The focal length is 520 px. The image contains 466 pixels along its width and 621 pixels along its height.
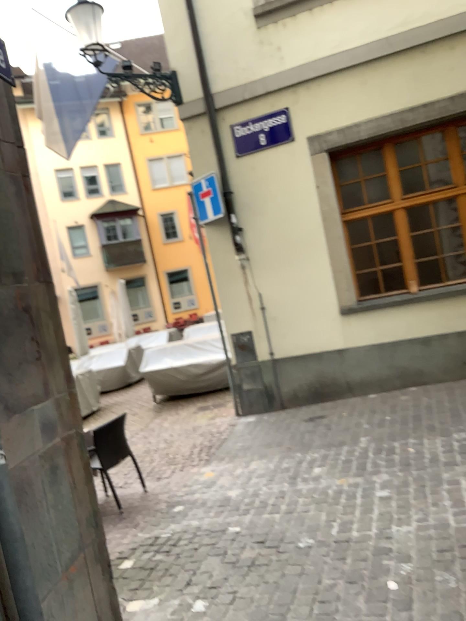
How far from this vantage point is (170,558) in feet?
11.3

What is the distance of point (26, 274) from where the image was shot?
2.35m

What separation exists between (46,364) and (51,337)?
0.14 m

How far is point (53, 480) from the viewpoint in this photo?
2.26 meters

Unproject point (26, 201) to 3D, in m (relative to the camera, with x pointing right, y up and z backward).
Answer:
(-0.96, 0.50, -2.43)

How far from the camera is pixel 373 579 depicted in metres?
2.66

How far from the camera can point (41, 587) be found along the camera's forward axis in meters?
2.03

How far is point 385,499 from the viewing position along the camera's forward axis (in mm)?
3535

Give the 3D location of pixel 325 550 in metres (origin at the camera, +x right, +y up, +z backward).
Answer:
(0.53, -1.41, -3.05)

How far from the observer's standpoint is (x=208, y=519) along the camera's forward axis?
3.93 meters

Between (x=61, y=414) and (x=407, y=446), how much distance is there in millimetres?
3129

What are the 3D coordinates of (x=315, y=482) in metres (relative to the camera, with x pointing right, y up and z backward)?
(0.65, -1.38, -4.14)

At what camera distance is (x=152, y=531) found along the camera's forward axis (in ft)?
13.1

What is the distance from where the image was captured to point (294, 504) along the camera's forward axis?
3.82m
